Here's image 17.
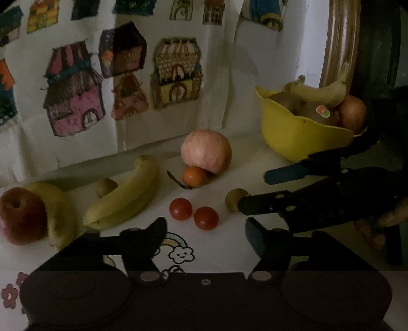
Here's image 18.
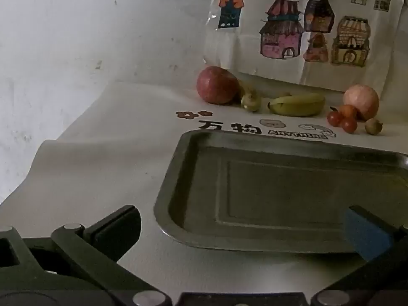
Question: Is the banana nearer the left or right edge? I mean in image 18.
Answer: right

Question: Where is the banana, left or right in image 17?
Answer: left

